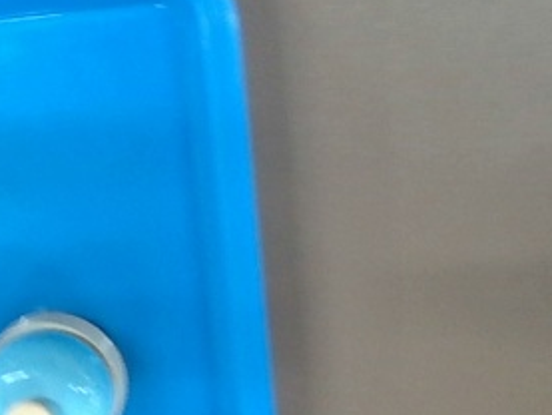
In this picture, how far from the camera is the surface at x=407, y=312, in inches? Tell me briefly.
The surface at x=407, y=312 appears at a camera distance of 13.5 in.
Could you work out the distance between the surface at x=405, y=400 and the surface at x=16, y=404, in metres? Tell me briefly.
The surface at x=16, y=404 lies at a distance from the surface at x=405, y=400 of about 0.168 m.
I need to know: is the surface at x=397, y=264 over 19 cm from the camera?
yep
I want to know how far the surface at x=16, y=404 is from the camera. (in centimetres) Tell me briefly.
The z-distance from the camera to the surface at x=16, y=404 is 30.6 cm.
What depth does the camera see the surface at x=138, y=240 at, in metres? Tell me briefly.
The surface at x=138, y=240 lies at roughly 0.332 m from the camera.
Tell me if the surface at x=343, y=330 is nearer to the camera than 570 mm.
yep
